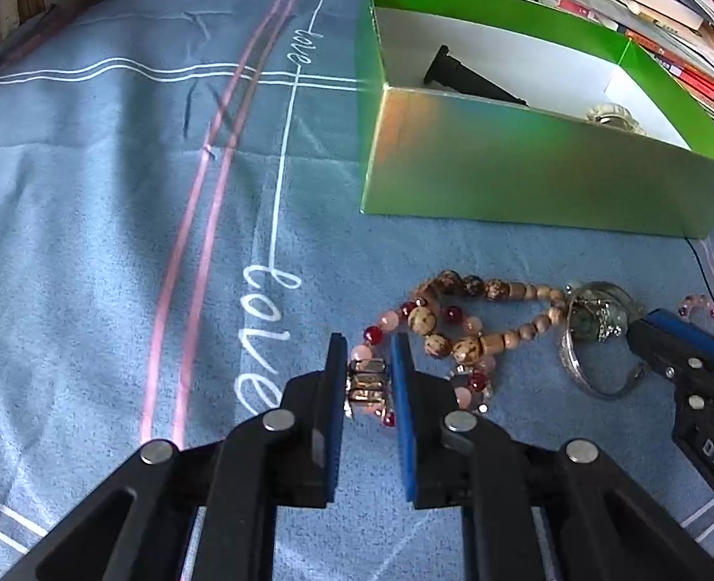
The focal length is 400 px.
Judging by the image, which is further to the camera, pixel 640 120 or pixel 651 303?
pixel 640 120

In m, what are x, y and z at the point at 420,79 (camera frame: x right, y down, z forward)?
(0.048, -0.159, 0.270)

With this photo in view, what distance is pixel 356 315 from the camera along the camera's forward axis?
0.562ft

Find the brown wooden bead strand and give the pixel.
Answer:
[502, 312]

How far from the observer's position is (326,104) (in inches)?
9.73

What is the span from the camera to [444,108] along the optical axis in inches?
5.58

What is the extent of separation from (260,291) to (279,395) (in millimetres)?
47

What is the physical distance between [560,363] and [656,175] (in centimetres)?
12.0

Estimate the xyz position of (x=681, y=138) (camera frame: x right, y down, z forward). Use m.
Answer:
(0.277, -0.119, 0.236)

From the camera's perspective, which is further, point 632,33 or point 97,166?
point 632,33

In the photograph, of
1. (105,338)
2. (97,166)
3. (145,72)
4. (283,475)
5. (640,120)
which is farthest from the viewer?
(640,120)

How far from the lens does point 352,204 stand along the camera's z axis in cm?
20.2

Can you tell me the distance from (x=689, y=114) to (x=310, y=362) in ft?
1.14

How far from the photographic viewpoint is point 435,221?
20.2cm

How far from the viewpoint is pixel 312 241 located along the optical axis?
7.39 inches

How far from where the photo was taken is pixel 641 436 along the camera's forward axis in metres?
0.15

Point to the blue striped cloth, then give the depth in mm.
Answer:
(108, 195), 184 mm

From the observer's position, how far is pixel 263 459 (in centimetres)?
7.0

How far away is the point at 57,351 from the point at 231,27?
1.040 ft

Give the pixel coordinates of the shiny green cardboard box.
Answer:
[548, 182]
